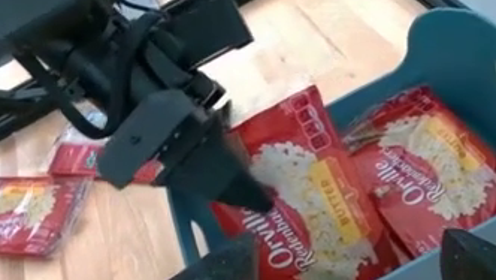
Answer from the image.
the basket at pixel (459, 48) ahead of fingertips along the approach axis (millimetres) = 297
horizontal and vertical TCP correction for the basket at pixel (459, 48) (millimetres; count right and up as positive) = (116, 8)
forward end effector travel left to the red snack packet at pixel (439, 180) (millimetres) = 249
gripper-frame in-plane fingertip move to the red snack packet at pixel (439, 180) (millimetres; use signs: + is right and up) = (96, -85)
